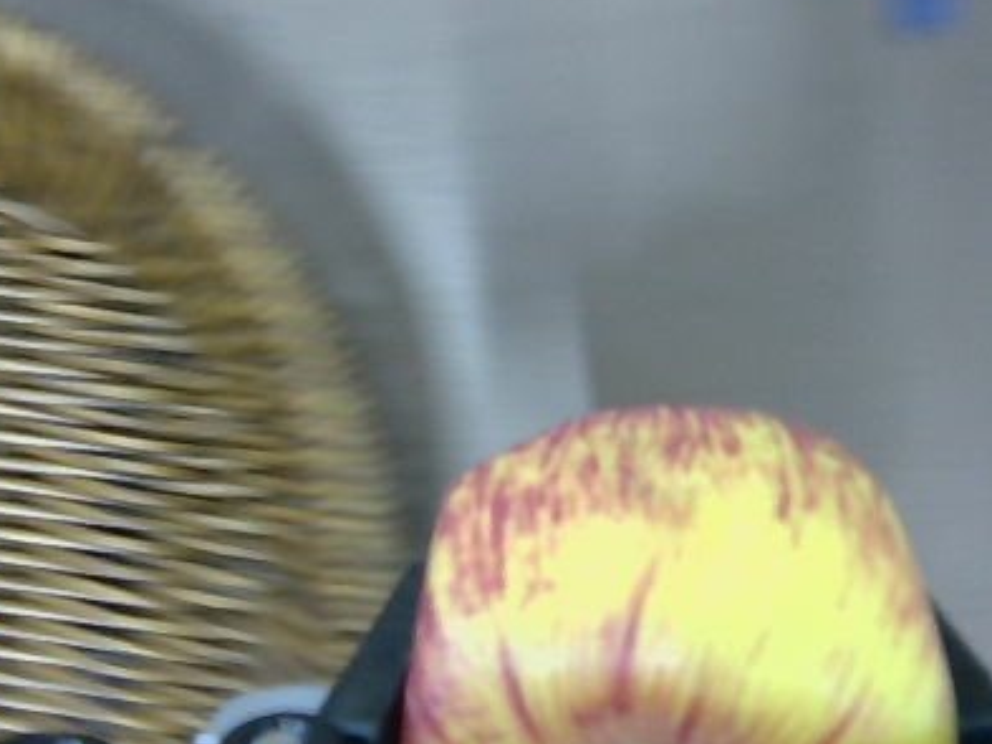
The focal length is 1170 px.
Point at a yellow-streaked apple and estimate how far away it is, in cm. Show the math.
Location: (677, 634)
Opposite edges: (417, 626), (935, 626)
Size in the image = 935 − 417 = 518 px
Physical size ≈ 5.2 cm
Depth = focal length × physical size ÷ size in the image = 1170 × 5.2 ÷ 518 = 11.7 cm
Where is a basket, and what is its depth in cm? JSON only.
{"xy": [56, 470], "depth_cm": 23.8}
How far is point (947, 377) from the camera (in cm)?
24.0
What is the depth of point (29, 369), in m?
0.237
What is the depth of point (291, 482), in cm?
23.1
